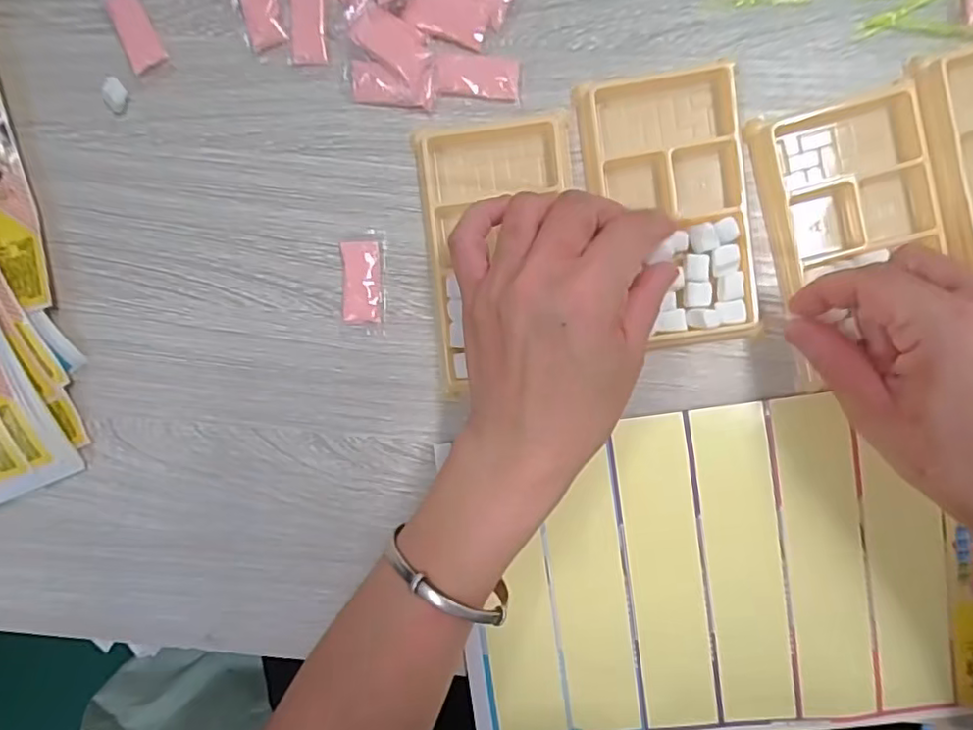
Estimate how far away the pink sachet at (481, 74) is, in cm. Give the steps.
Edges: (432, 72), (519, 81)
Actual span ≈ 4.5 cm
Apparent span = √((519 - 432)² + (81 - 72)²) = 87 px
Focal length ≈ 610 px
Depth = focal length · actual span / apparent span = 610 · 4.5 / 87 = 31.6 cm
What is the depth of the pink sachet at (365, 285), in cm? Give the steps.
Edges: (361, 236), (365, 327)
Actual span ≈ 4.8 cm
Apparent span = √((365 - 361)² + (327 - 236)²) = 91 px
Depth = focal length · actual span / apparent span = 610 · 4.8 / 91 = 32.2 cm
